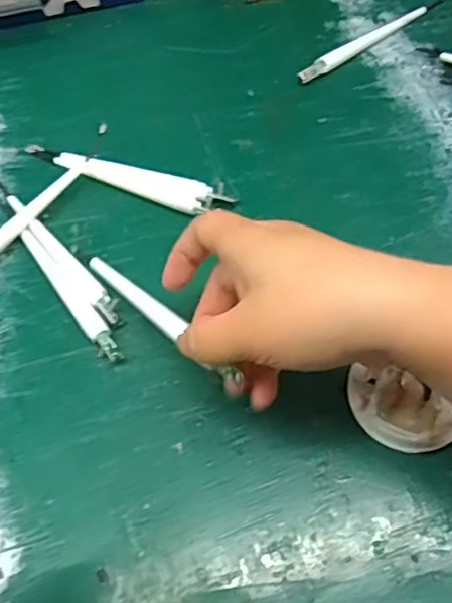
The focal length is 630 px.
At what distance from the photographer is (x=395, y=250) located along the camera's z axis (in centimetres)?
37.7

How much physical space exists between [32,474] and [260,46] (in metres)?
0.348

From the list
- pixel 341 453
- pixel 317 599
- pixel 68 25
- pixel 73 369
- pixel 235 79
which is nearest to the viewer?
pixel 317 599

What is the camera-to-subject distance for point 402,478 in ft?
1.005

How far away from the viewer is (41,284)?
1.261 feet

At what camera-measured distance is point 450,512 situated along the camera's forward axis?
296 millimetres

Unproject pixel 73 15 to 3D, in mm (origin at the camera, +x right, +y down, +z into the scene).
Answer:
(-129, -242, 520)

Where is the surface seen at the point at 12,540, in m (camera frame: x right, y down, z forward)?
(-0.101, 0.113, 0.311)

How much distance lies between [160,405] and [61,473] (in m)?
0.058

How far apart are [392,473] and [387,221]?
155mm

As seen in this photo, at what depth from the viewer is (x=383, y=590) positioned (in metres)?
0.284

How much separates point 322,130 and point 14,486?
294 millimetres

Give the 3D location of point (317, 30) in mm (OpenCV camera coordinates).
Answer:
(74, -218, 489)

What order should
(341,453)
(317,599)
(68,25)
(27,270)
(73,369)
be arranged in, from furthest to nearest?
1. (68,25)
2. (27,270)
3. (73,369)
4. (341,453)
5. (317,599)

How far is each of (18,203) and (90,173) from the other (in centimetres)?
5.0

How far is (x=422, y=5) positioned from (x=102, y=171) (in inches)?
11.66

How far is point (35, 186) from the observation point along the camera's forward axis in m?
0.421

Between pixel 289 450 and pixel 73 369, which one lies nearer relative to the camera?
pixel 289 450

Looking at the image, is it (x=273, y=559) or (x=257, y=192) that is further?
(x=257, y=192)

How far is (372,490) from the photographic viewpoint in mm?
305

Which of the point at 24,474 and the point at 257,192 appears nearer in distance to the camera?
the point at 24,474

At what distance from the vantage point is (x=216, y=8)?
0.513 m

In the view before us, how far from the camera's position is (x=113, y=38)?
50.2 cm
